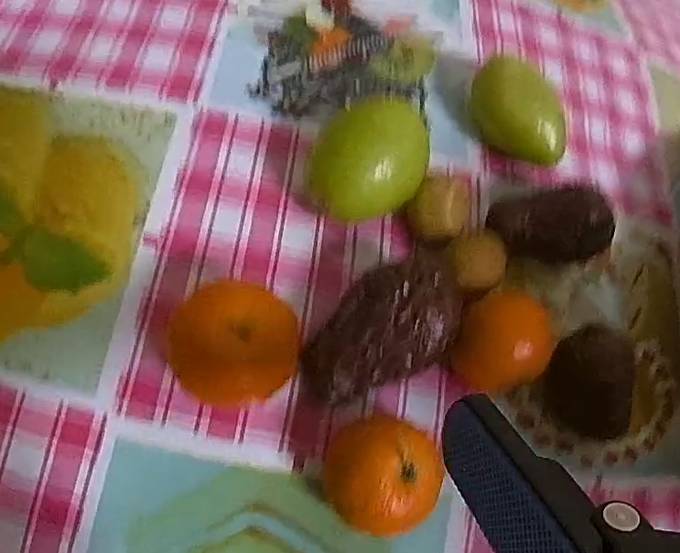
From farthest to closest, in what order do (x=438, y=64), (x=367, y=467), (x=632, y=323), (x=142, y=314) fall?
(x=438, y=64) → (x=632, y=323) → (x=142, y=314) → (x=367, y=467)

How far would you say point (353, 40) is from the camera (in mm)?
249

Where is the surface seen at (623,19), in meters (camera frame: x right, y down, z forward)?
(0.202, -0.162, 0.318)

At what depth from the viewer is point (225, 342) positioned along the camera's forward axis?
5.97 inches

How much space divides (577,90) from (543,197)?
10.2 centimetres

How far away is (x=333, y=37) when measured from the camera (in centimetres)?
24.7

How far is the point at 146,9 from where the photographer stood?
0.748 feet

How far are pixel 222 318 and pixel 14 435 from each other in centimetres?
7.9

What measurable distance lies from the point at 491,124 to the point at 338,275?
9.5 centimetres

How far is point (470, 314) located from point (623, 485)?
0.360 ft

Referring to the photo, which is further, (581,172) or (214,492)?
(581,172)

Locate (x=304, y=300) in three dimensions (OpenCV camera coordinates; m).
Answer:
(-0.012, 0.008, 0.196)

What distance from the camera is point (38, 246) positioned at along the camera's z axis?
176 millimetres

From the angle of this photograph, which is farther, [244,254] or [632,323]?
[632,323]

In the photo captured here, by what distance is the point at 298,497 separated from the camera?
170mm

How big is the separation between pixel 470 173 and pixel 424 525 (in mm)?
143

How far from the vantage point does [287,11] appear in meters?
0.25

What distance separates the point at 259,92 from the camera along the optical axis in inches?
8.87

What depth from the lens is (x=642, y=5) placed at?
1.120 feet

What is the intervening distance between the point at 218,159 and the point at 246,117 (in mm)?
24

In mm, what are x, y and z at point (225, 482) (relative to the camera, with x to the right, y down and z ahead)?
(-33, 65, 166)

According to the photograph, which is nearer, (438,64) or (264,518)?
(264,518)

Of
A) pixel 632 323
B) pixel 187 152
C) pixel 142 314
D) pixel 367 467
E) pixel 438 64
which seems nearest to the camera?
pixel 367 467
